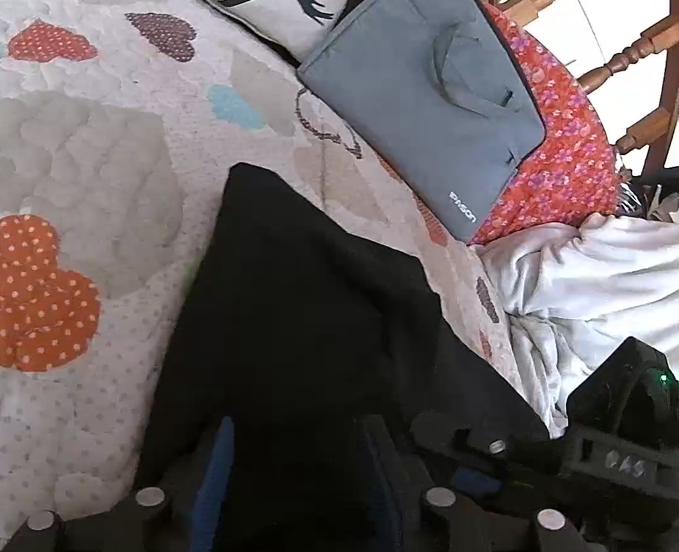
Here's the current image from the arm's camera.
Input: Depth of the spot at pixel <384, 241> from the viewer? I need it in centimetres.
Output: about 32.3 centimetres
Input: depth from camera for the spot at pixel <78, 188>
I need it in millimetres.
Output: about 122 millimetres
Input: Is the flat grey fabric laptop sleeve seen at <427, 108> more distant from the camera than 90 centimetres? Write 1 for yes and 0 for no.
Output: 0
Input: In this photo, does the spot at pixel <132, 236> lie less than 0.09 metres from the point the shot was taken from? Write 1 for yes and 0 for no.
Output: 0
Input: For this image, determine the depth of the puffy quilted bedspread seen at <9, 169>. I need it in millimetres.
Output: about 97 millimetres
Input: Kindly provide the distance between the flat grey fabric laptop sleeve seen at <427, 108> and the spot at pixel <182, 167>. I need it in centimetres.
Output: about 38.8 centimetres
